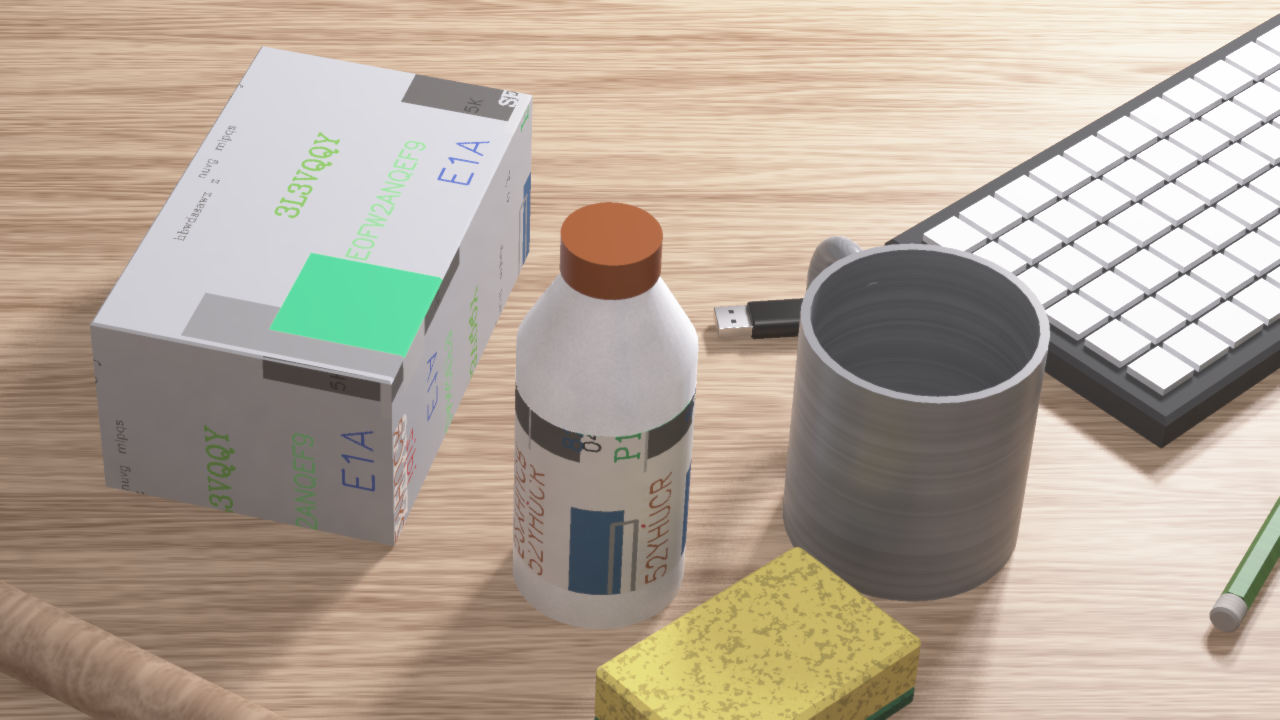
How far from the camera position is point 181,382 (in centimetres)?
98.2

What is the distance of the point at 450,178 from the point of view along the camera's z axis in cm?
104.0

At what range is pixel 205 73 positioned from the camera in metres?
1.20

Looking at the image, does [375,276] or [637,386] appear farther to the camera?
[375,276]

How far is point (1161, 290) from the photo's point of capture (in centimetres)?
109.4

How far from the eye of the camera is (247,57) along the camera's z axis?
121.0 centimetres

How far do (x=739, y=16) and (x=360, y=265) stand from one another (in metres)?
0.29

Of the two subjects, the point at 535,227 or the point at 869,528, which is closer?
the point at 869,528

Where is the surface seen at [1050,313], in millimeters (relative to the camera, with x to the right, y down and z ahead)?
(142, -16, 1082)

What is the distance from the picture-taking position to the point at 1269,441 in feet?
3.48

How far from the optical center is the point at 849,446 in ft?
3.16

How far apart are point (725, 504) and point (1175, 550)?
14.7cm

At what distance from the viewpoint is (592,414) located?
3.029 feet

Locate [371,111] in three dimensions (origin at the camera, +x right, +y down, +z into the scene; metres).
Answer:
(-0.092, -0.085, 1.067)

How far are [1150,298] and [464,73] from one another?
0.940 feet

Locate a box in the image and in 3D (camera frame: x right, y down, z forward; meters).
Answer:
[316, 295], at (-0.103, -0.020, 0.991)

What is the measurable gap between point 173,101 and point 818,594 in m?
0.37

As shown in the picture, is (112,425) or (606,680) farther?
(112,425)
